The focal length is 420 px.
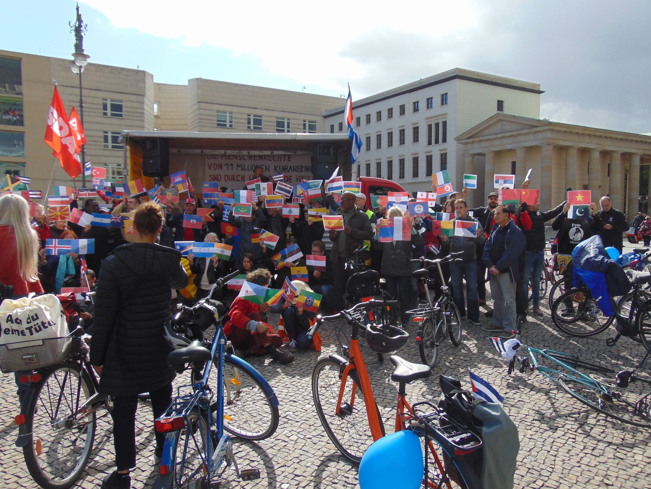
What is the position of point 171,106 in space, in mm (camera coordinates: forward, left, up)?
(47344, 17437, 15594)

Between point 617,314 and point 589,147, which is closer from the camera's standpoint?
point 617,314

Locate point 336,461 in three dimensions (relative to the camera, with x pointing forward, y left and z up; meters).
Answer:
(3.29, -0.08, -1.71)

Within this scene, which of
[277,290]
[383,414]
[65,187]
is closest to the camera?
[383,414]

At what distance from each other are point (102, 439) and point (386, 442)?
108 inches

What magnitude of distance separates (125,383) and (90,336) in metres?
1.06

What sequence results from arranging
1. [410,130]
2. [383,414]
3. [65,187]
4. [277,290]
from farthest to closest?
[410,130] > [65,187] > [277,290] > [383,414]

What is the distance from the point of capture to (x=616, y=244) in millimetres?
8666

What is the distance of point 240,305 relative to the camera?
542 cm

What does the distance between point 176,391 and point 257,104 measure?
45.8 metres

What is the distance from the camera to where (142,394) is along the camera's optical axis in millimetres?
4311

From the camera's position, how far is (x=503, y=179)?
8476 mm

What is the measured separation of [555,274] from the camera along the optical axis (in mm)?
9820

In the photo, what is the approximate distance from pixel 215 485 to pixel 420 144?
63039mm

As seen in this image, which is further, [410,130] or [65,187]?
[410,130]

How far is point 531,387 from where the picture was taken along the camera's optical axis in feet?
15.0

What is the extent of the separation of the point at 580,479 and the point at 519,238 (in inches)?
150

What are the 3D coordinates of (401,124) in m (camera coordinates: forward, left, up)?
(64.43, -11.73, 18.59)

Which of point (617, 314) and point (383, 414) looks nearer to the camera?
point (383, 414)

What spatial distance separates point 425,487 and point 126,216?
7082 mm

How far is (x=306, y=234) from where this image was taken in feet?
27.9

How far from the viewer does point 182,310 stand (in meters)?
3.08

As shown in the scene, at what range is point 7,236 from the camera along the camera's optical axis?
12.7 feet
